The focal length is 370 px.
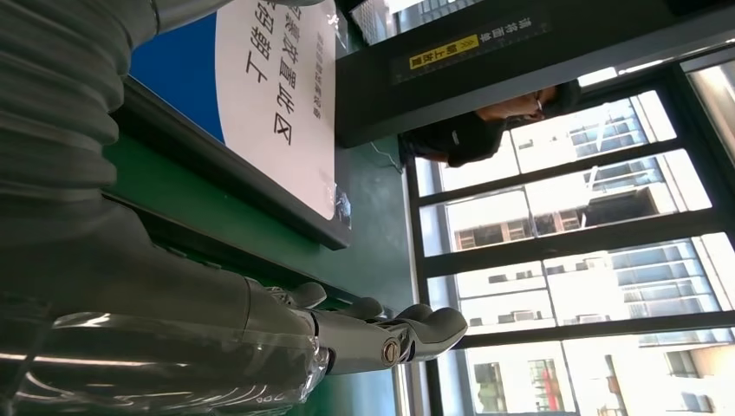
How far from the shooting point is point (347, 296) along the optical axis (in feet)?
1.391

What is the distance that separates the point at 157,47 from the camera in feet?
0.743
